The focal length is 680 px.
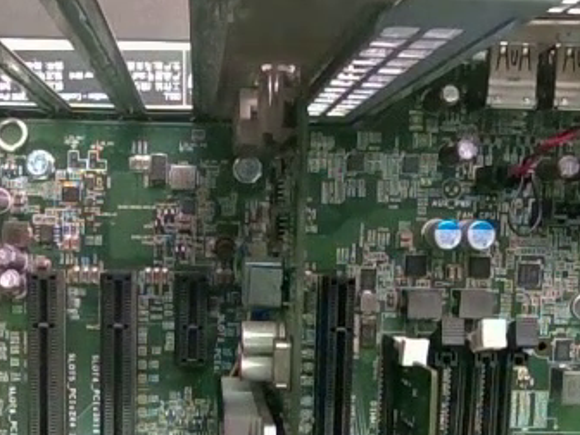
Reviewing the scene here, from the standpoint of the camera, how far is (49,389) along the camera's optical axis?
7.28 inches

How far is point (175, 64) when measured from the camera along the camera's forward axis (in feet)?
0.442

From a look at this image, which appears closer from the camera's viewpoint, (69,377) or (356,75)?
(356,75)

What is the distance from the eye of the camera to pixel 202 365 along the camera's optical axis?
0.190 metres

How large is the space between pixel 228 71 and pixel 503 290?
0.366 feet

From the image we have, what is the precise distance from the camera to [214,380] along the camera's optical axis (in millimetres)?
193

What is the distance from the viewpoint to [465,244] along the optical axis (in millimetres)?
198

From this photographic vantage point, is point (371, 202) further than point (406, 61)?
Yes

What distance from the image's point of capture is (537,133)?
205 millimetres

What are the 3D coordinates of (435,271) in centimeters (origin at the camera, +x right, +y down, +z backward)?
(4.2, 1.6, -20.2)

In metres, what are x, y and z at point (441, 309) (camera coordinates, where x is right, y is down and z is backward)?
(0.043, 0.027, -0.198)

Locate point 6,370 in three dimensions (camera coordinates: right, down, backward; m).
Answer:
(-0.081, 0.043, -0.183)

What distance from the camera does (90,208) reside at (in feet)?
0.619

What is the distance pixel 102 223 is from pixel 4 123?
39 millimetres

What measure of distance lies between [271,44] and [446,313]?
113mm

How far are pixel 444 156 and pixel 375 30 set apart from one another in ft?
0.334

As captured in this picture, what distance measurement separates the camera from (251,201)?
19.6cm

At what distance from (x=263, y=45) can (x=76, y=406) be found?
0.121 meters

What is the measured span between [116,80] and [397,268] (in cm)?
9.8

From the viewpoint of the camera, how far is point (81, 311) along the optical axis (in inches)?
7.39

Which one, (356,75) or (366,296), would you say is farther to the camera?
(366,296)
